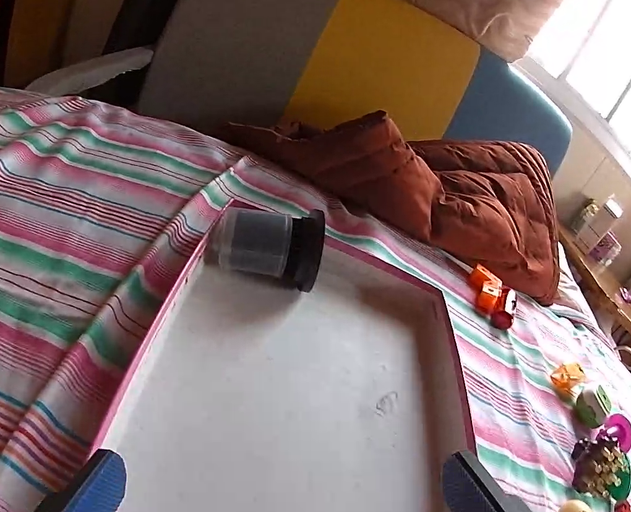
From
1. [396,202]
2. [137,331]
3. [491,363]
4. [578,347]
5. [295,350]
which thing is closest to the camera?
[137,331]

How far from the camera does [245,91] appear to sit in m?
0.877

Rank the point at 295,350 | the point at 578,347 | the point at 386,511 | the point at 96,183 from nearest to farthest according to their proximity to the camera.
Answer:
the point at 386,511
the point at 295,350
the point at 96,183
the point at 578,347

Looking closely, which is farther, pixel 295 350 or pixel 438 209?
pixel 438 209

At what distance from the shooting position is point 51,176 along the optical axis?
27.3 centimetres

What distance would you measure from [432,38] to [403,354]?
0.885 meters

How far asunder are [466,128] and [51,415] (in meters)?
1.019

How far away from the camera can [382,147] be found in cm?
39.4

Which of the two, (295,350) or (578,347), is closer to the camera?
(295,350)

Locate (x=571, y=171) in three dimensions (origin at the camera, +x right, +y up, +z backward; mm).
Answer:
(991, 388, -1221)

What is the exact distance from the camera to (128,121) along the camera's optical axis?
1.319 ft

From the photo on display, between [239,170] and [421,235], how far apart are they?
8.44 inches

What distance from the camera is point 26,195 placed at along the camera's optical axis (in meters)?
0.244

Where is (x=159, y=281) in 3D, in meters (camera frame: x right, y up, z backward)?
(-0.097, -0.014, -0.225)

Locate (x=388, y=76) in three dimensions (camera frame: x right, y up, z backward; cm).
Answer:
(18.5, 45.3, -86.1)

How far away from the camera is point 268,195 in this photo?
1.224 feet

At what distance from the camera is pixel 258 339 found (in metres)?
0.222

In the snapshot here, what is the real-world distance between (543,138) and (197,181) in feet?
3.248

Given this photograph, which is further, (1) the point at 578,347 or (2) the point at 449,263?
(1) the point at 578,347

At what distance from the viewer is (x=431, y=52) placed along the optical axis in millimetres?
840

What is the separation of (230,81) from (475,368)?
849 mm

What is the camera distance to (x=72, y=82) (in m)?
0.543

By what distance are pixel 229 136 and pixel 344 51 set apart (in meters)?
0.547
